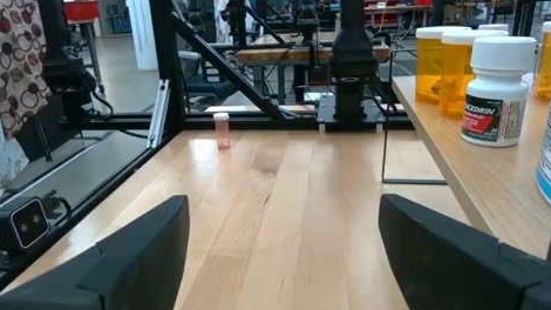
If you want to line up with the white bottle @ (501, 53), is it a left or a right move? Answer: right
How far does the hand need to go straight ahead to be even with the white bottle @ (501, 53)? Don't use digits. Answer: fourteen centimetres
Up-down offset from the TCP line to the white bottle @ (501, 53), per the wrist camera? Don't use digits. Answer: up by three centimetres
